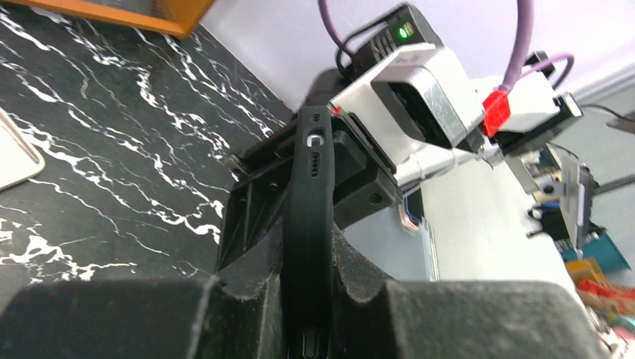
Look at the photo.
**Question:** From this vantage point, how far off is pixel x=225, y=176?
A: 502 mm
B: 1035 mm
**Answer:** A: 502 mm

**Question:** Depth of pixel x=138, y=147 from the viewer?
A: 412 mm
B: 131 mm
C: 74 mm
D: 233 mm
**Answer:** A: 412 mm

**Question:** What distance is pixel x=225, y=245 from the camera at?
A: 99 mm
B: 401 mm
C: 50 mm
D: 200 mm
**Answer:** D: 200 mm

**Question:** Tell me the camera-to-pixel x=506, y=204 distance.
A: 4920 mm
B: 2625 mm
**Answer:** B: 2625 mm

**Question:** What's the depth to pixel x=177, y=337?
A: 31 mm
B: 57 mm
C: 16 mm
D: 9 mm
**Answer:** A: 31 mm

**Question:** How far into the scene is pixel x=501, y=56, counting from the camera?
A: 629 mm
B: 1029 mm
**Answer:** A: 629 mm

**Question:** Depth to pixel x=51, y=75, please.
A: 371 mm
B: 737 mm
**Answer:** A: 371 mm

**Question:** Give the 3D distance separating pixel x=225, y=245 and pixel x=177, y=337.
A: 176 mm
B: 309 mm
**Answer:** A: 176 mm

